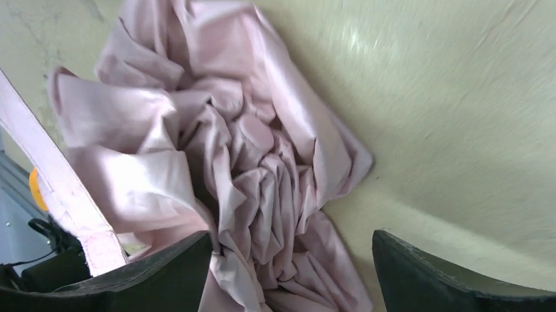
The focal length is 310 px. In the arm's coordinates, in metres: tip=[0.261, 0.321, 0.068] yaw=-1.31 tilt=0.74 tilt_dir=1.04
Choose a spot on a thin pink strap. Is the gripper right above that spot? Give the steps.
Thin pink strap: at (69, 201)
Where the gripper would land: (321, 210)
Gap right in the picture ≈ -0.094 m
Gap up in the picture ≈ 0.014 m
Picture right, in the arm's axes = (cos(yaw), sin(yaw)) = (cos(-1.31), sin(-1.31)) = (0.258, -0.966)
Picture up, in the arm's axes = (-sin(yaw), cos(yaw)) = (0.966, 0.258)
Move = gap right · picture right + gap up · picture up = -0.094 · (0.258, -0.966) + 0.014 · (0.966, 0.258) = (-0.011, 0.094) m
Target = tip + move = (0.261, 0.321) + (-0.011, 0.094) = (0.250, 0.415) m
Length of the move = √((-0.011)² + 0.094²) = 0.095 m
Lined up (within 0.02 m)? 0.095 ≥ 0.02, so no
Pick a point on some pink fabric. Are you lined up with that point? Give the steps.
Pink fabric: at (211, 146)
Where the gripper would land: (321, 210)
Gap right in the picture ≈ -0.048 m
Gap up in the picture ≈ 0.037 m
Picture right, in the arm's axes = (cos(yaw), sin(yaw)) = (cos(-1.31), sin(-1.31)) = (0.258, -0.966)
Picture up, in the arm's axes = (-sin(yaw), cos(yaw)) = (0.966, 0.258)
Move = gap right · picture right + gap up · picture up = -0.048 · (0.258, -0.966) + 0.037 · (0.966, 0.258) = (0.023, 0.056) m
Target = tip + move = (0.261, 0.321) + (0.023, 0.056) = (0.284, 0.377) m
Length of the move = √(0.023² + 0.056²) = 0.061 m
Lined up (within 0.02 m)? 0.061 ≥ 0.02, so no
